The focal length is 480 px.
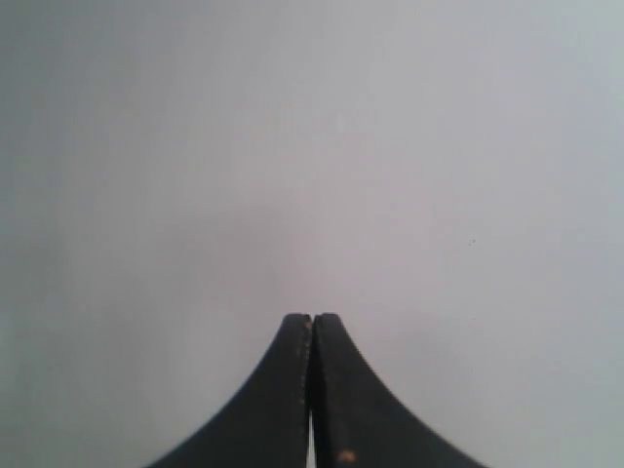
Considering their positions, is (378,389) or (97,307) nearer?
(378,389)

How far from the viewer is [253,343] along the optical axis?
0.80 meters

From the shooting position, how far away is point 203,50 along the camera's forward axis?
0.83 meters

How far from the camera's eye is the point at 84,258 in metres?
0.91

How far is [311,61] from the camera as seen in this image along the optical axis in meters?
0.77

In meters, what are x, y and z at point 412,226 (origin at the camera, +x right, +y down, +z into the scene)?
(0.152, 0.016, 0.715)

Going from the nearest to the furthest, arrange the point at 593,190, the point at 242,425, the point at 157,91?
the point at 242,425, the point at 593,190, the point at 157,91

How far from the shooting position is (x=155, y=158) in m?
0.86

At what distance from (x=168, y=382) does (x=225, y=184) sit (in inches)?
14.32

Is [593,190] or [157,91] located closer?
[593,190]

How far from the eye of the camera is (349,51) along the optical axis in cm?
75.0

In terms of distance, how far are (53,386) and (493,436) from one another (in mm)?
793

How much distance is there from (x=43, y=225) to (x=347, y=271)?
606 mm

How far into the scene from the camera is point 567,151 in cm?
63.8

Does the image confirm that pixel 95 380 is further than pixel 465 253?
Yes

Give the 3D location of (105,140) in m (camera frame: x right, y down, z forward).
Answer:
(-0.377, -0.138, 0.891)

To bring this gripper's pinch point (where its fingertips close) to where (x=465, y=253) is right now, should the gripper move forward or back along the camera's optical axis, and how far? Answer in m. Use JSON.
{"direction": "forward", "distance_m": 0.567}

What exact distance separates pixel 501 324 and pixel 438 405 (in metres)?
0.15

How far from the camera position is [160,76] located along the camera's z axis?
0.86 meters

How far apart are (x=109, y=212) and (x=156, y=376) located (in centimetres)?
31.0

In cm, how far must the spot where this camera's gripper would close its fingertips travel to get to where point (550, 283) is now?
62.0

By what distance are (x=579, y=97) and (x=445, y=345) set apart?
38.0cm

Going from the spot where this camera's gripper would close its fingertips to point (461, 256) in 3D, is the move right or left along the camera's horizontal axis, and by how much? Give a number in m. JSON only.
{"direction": "right", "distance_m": 0.217}

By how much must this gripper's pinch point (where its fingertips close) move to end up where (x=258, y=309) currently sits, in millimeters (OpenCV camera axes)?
(-85, 123, 677)

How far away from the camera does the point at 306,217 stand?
77.2 centimetres

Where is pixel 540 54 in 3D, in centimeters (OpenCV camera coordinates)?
(30.8, -21.7, 65.0)

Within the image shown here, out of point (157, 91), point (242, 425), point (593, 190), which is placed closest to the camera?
point (242, 425)
